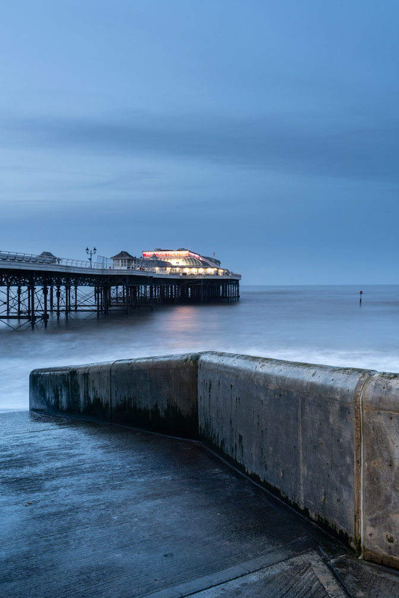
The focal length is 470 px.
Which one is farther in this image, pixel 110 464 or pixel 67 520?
pixel 110 464

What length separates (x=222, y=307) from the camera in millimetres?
72884

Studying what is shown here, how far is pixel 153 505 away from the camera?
319 cm

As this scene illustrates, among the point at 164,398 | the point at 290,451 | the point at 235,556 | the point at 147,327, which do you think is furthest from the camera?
the point at 147,327

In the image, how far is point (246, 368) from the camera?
12.1ft

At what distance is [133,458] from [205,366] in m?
1.01

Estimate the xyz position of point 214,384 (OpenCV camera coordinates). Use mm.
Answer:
(133, 751, 4163)

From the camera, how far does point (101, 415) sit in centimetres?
548

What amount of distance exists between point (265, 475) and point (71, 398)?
318 cm

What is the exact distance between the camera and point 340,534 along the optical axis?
2697mm

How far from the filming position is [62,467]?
3911 mm

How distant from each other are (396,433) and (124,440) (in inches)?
115

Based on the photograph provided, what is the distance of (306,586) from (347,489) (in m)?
0.59

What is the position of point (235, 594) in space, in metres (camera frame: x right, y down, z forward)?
(0.17, 1.40, 2.25)

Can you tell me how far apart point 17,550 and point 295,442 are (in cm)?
177

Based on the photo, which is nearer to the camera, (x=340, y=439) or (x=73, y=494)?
(x=340, y=439)

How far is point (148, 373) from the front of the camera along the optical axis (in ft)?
16.0

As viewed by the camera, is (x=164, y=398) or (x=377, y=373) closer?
(x=377, y=373)

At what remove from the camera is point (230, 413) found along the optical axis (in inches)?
154

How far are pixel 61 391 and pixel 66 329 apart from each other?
31.3 meters

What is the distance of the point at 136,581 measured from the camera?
2371mm

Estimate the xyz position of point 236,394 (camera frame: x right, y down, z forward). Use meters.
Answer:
(0.30, 0.76, 3.80)

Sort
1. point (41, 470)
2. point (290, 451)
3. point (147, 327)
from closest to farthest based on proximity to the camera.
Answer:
point (290, 451)
point (41, 470)
point (147, 327)
